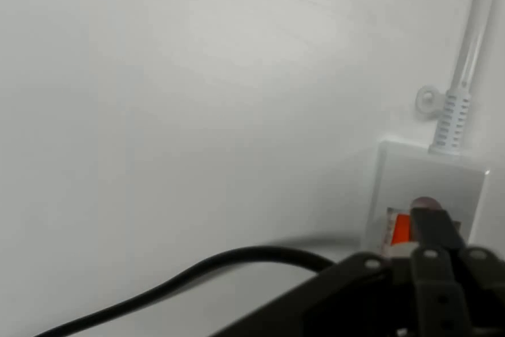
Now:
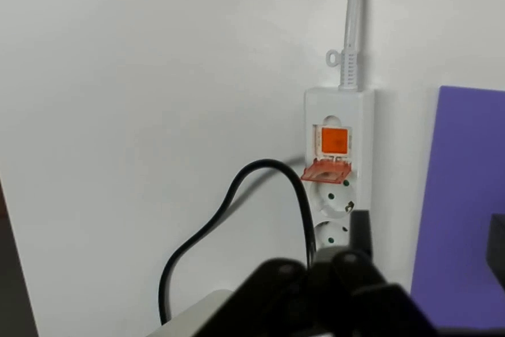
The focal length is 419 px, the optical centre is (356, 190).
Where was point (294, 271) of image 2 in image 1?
on the gripper
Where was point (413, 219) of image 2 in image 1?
hidden
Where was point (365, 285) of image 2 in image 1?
on the gripper
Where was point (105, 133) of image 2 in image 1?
out of view
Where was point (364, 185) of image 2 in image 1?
hidden
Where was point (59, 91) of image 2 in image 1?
out of view
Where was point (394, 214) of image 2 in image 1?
hidden
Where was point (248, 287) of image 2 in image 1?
on the gripper
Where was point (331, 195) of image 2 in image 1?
hidden
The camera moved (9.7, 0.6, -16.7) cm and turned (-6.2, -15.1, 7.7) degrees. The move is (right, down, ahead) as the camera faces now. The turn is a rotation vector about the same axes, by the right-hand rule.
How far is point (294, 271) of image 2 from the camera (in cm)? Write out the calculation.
In image 1: it moves with the camera, so can't triangulate
Estimated depth ≈ 11.6 cm
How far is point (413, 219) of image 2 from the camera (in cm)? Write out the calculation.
In image 1: hidden, so can't triangulate
Estimated depth ≈ 37.3 cm
